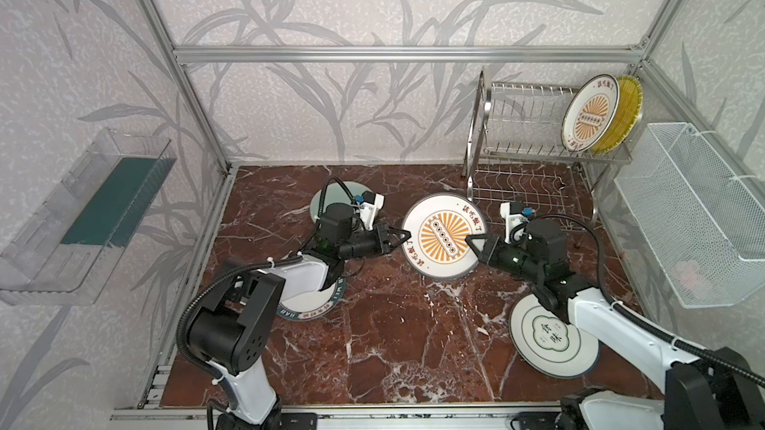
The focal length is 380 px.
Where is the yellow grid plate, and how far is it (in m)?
(631, 96), 0.807 m
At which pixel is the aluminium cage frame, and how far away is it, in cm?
(181, 55), 96.1 cm
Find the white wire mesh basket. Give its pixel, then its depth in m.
(728, 254), 0.612 m
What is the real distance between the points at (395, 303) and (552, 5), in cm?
81.5
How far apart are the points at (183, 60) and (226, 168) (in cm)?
38.4
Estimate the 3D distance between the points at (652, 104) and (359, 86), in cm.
77.5
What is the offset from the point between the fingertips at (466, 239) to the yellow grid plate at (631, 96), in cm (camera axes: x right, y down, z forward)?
34.2, -31.0, -4.7
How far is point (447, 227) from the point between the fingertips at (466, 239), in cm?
5.0
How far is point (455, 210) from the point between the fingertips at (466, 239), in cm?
7.2
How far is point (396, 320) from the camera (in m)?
0.911
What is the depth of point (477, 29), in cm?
94.6
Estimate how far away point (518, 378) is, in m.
0.828
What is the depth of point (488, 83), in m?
0.830
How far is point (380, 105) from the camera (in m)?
1.122
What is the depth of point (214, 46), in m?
0.963
